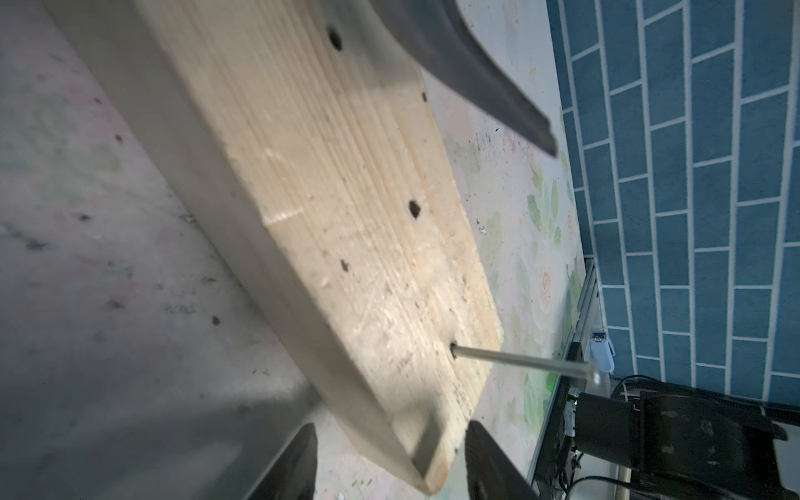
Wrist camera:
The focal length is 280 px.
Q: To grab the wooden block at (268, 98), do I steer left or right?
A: left
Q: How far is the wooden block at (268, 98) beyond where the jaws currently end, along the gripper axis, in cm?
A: roughly 1.1 centimetres
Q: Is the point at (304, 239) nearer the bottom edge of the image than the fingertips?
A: no
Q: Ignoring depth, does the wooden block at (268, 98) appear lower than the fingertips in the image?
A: no
